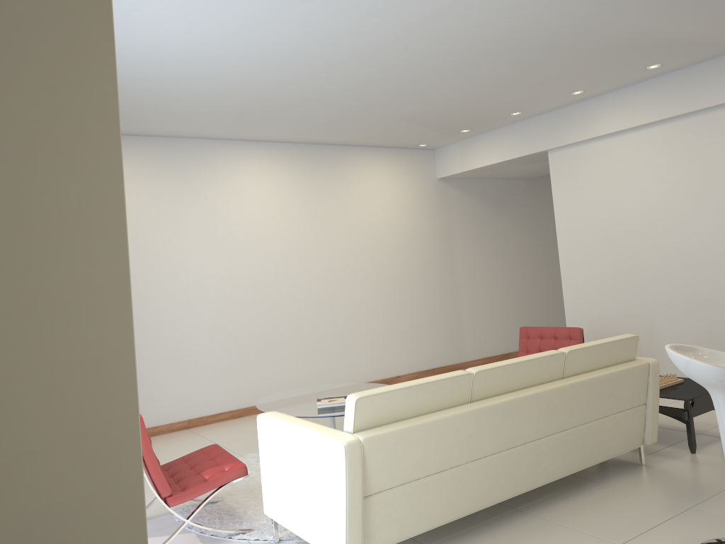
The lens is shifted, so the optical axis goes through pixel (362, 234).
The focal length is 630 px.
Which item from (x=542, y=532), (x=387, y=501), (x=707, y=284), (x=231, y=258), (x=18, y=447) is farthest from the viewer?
(x=231, y=258)

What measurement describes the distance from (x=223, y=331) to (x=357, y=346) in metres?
1.83

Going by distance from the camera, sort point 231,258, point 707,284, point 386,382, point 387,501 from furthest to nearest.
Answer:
point 386,382 > point 231,258 > point 707,284 > point 387,501

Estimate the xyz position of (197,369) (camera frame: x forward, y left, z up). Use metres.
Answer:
(6.86, 1.81, -1.47)

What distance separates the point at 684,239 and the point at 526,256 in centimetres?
382

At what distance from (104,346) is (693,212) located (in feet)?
20.8

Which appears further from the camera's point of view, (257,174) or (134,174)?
(257,174)

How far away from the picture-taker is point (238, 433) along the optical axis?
635 centimetres

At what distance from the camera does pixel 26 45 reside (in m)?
0.90

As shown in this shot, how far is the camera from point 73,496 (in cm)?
88

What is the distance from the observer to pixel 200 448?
5.90 meters

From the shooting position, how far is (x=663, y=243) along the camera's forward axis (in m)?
6.38

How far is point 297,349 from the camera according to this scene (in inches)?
298

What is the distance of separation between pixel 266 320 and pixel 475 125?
349 cm

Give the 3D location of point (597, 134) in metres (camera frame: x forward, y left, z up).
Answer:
(6.86, -2.58, 1.09)

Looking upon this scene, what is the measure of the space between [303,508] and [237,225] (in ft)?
14.7

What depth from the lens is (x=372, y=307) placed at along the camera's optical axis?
27.0 feet

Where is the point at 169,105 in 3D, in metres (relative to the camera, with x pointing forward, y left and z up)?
(5.77, 1.78, 1.19)

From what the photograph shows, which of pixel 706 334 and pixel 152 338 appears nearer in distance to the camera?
pixel 706 334

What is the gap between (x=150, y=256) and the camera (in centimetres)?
670

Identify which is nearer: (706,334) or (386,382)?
(706,334)

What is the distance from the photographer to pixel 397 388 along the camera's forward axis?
10.3 ft

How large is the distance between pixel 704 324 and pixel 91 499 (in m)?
6.38
